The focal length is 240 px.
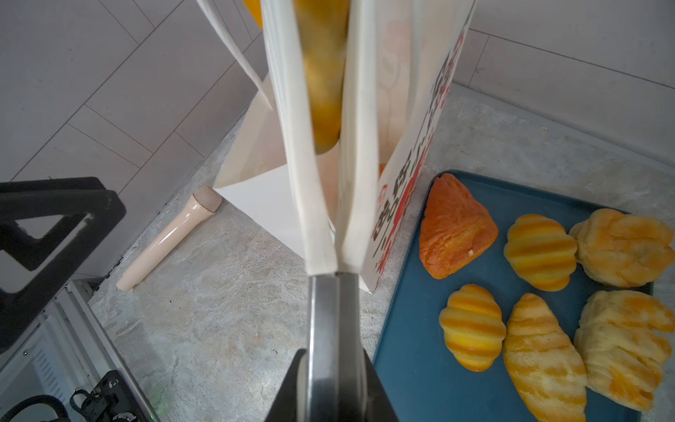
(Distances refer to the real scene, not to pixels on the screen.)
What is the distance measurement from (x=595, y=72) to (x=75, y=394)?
881 millimetres

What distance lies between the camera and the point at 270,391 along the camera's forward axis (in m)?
0.35

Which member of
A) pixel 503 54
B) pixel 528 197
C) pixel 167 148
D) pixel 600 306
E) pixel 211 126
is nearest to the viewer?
pixel 600 306

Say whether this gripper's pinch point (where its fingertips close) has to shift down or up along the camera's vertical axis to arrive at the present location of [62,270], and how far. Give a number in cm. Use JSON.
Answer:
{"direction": "up", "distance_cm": 3.0}

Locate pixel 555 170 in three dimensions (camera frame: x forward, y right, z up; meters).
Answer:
(0.352, 0.343, 0.080)

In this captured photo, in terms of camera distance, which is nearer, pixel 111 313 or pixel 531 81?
pixel 531 81

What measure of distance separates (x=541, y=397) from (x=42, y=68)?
2.352 ft

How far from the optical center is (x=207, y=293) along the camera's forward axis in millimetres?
411

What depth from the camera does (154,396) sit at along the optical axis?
37.9 centimetres

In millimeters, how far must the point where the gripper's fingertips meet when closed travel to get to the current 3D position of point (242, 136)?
129

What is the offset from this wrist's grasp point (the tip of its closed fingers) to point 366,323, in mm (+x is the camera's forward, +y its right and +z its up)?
(250, 61, -80)

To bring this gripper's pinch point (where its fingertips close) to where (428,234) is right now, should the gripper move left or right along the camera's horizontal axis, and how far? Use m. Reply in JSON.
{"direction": "right", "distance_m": 0.143}

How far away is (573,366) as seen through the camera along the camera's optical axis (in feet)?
0.80

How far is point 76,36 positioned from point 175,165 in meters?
0.23

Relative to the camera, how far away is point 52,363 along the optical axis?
1.413 ft

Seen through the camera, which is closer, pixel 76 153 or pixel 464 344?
pixel 464 344

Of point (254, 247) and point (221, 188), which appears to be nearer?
point (221, 188)

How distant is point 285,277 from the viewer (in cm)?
39.0

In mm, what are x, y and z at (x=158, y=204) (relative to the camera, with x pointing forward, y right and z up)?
(534, -374, 50)

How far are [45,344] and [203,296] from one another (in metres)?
0.33

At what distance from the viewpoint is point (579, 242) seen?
0.29 metres

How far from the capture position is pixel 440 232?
0.32m

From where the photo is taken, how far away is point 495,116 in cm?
39.4

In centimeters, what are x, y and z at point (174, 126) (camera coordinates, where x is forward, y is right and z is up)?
(48.0, -30.5, 19.3)

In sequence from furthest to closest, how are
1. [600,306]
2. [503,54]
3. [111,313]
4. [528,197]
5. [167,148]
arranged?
[167,148] > [111,313] > [503,54] > [528,197] > [600,306]

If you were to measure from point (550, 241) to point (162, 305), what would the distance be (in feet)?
1.92

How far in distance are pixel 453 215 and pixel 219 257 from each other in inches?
15.09
